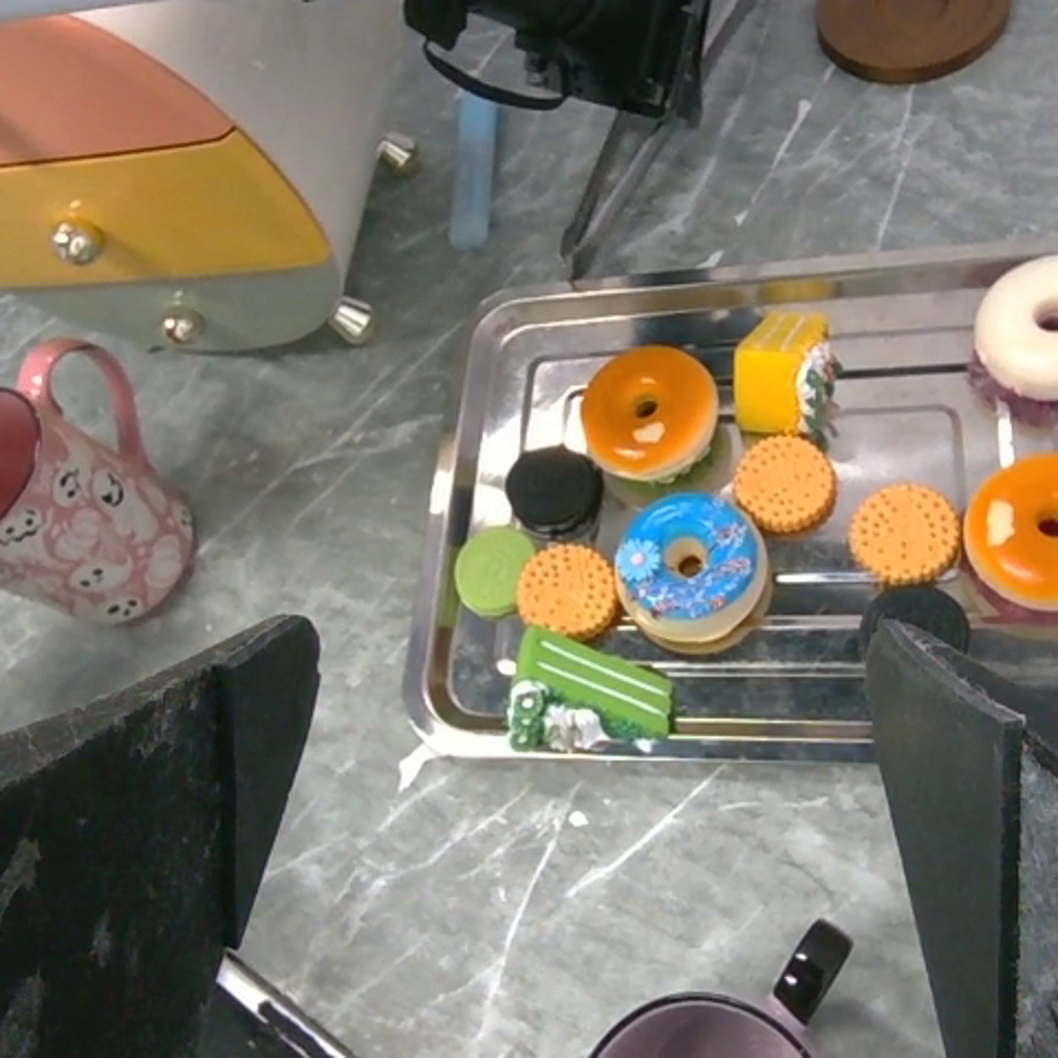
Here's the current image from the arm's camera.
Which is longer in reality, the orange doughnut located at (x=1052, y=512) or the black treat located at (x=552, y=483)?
the orange doughnut
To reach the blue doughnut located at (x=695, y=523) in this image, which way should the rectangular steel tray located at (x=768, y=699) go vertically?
up
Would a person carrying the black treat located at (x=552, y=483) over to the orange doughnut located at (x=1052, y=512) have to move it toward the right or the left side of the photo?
right
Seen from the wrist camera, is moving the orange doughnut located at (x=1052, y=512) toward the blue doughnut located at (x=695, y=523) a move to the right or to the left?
left
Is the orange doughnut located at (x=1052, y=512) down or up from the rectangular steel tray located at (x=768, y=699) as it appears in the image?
up
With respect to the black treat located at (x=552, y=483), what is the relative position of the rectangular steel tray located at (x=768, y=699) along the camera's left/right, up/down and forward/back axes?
right: 4.0 inches; down: 3.9 inches; back: 2.1 inches
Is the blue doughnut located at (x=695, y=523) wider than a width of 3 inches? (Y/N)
N
